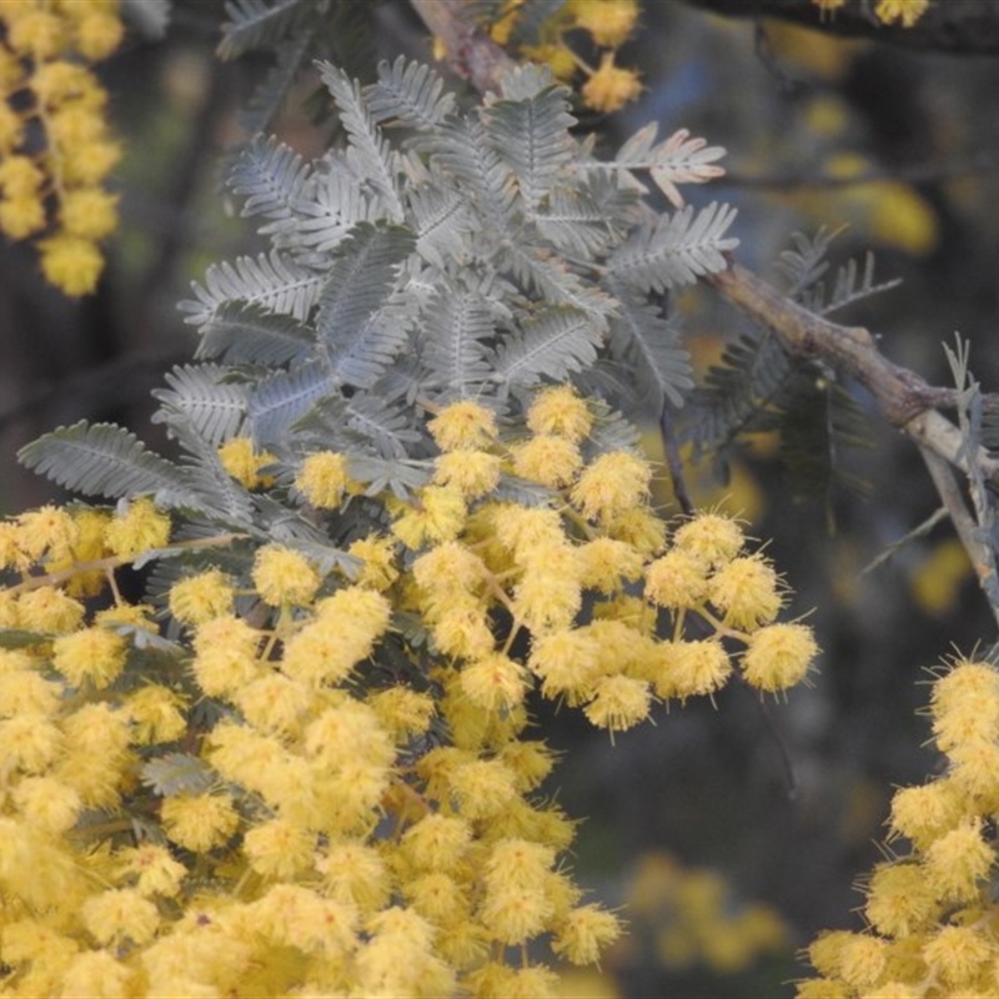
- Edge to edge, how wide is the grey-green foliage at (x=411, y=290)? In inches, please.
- about 1.9 inches
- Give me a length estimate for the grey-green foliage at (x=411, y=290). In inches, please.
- about 2.7 inches
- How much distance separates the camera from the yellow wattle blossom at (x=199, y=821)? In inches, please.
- about 8.3 inches
